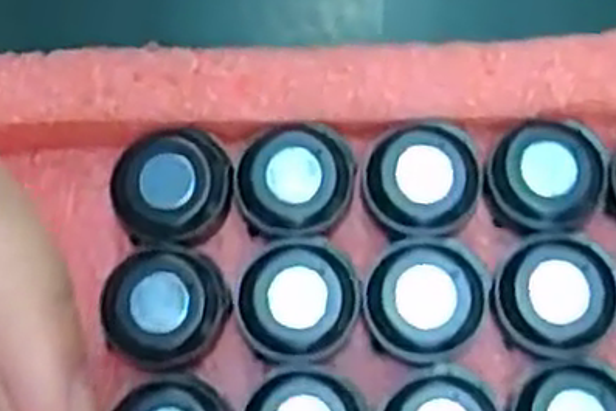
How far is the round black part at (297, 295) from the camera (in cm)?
25.6
